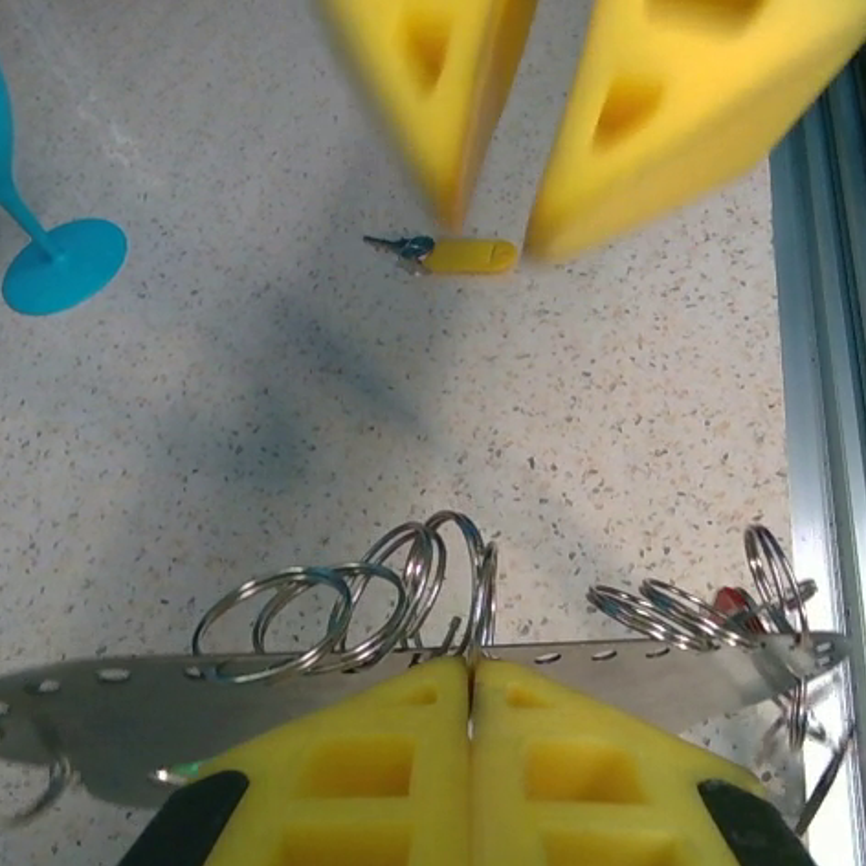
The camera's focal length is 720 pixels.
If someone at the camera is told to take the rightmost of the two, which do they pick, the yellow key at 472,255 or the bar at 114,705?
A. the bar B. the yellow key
B
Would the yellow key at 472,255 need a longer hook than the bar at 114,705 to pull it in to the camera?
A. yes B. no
A
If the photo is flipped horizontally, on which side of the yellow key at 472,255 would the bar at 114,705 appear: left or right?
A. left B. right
B
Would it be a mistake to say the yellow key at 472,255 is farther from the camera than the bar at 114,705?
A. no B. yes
A
